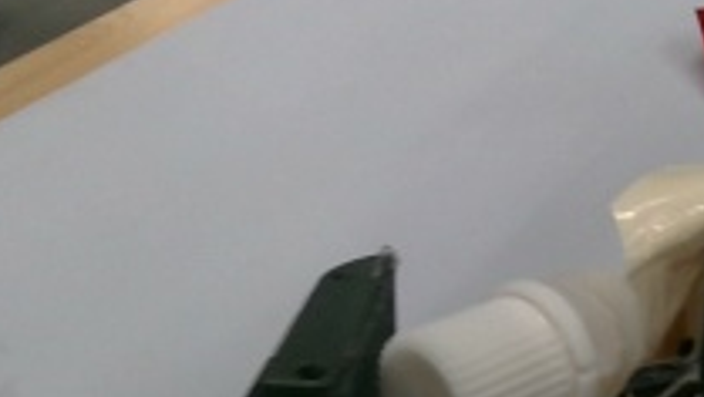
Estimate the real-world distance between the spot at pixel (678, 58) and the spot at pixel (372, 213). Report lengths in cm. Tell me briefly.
Looks like 17.3 centimetres.

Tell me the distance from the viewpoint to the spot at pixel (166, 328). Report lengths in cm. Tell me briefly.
29.0 centimetres from the camera.

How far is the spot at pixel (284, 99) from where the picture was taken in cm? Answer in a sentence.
It's about 37.9 centimetres away.

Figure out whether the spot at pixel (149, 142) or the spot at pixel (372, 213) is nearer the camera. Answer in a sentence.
It's the spot at pixel (372, 213).

